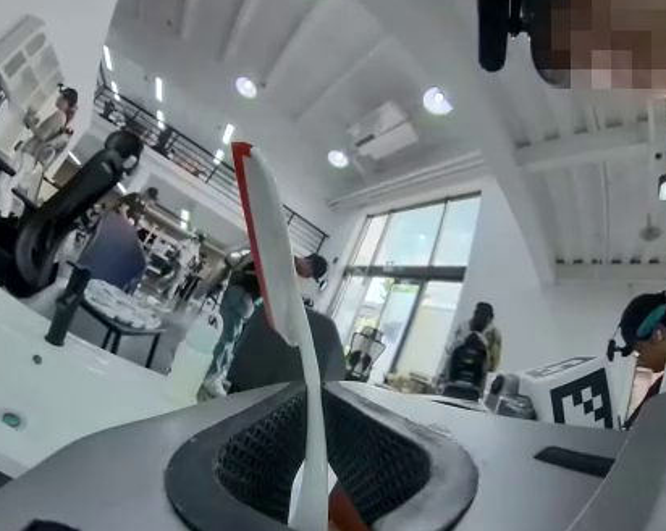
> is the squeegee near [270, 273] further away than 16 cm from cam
No.
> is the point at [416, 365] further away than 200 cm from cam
Yes.
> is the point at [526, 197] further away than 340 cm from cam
No.
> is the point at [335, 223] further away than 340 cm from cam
Yes.
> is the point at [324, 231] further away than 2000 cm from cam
No.
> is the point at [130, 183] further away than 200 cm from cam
Yes.
